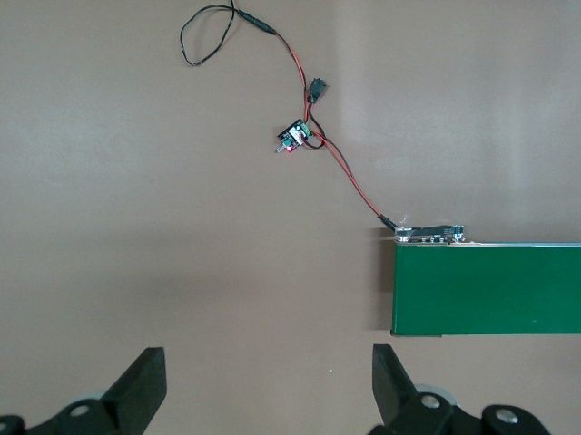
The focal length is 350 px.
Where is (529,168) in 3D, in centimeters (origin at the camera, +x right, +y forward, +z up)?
(41.0, 60.6, 9.3)

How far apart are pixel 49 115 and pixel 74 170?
0.099m

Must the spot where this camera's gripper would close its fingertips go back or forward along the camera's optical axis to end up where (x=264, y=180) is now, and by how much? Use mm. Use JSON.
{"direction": "forward", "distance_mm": 443}

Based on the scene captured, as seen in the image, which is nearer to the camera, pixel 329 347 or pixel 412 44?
pixel 412 44

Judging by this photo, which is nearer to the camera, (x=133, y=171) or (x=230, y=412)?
(x=133, y=171)

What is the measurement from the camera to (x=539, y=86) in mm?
588

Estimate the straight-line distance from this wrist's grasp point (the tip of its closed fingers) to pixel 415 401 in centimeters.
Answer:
7.5

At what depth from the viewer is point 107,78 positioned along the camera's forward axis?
22.88 inches

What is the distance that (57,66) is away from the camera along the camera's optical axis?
22.74 inches

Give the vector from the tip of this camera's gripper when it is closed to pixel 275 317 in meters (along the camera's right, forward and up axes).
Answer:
(-0.022, 0.475, -0.113)

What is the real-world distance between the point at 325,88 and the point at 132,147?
343 mm

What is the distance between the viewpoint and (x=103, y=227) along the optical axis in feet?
2.018

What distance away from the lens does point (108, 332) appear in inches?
25.19

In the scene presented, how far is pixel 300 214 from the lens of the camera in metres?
0.616

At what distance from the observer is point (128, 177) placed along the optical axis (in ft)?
1.982

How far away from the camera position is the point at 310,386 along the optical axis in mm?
658

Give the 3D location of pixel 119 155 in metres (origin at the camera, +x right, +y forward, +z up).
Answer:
(-0.298, 0.599, 0.113)

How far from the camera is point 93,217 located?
61.2 cm

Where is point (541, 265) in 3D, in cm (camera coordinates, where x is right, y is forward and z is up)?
(39.6, 55.7, -7.0)

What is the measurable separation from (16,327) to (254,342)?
0.434 meters

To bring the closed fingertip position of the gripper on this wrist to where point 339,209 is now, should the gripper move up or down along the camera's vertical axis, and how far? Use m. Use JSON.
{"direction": "up", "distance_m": 0.083}

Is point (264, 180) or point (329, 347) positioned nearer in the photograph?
point (264, 180)

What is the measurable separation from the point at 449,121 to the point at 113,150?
22.64 inches

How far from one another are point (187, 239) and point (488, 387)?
627mm

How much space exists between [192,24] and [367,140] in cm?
34.4
